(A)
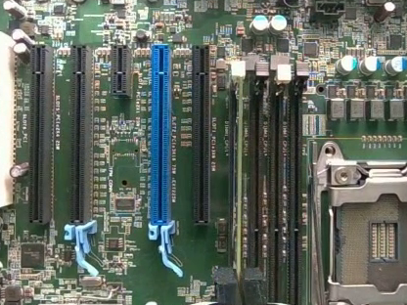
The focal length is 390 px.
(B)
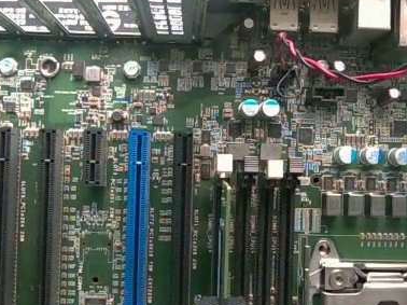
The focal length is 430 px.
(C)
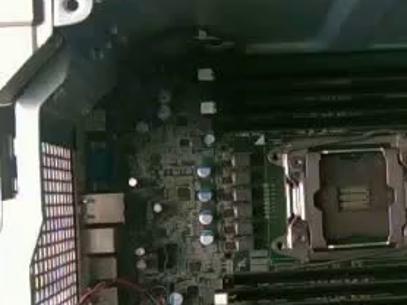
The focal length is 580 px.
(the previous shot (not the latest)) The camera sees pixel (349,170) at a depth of 0.20 m.
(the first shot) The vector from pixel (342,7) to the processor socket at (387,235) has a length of 0.12 m.
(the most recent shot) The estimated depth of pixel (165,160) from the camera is 0.36 m.
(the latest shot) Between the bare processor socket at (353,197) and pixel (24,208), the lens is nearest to pixel (24,208).
